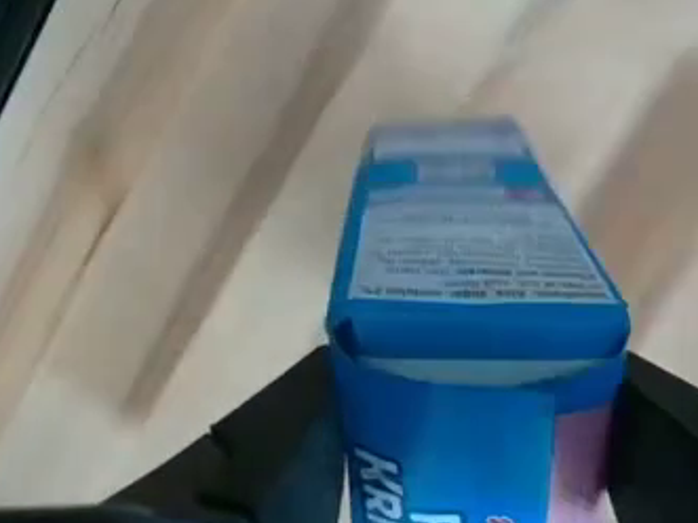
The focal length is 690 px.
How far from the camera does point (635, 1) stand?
0.208 metres

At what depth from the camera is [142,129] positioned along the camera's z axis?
0.239m

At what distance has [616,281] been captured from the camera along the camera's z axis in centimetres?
22.6

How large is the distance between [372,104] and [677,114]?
0.101 metres

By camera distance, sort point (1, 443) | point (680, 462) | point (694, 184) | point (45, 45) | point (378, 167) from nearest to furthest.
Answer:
point (680, 462), point (378, 167), point (694, 184), point (45, 45), point (1, 443)

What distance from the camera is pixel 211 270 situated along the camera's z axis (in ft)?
0.804

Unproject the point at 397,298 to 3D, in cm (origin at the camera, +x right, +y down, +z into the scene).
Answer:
(0.7, 0.5, 8.9)

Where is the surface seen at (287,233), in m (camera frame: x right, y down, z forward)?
(-0.020, -0.010, 0.239)

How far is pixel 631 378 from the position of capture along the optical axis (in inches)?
3.43

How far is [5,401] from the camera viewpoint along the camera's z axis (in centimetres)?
26.6

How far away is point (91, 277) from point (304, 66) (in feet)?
0.349

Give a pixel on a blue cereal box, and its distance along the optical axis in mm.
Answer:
[471, 300], 87 mm

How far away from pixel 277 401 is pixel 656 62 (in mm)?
185

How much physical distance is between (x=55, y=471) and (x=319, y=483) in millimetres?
229

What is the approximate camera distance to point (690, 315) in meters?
0.224

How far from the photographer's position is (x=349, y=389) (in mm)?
87

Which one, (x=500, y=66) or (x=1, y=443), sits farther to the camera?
(x=1, y=443)

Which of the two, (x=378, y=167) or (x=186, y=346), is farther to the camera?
(x=186, y=346)
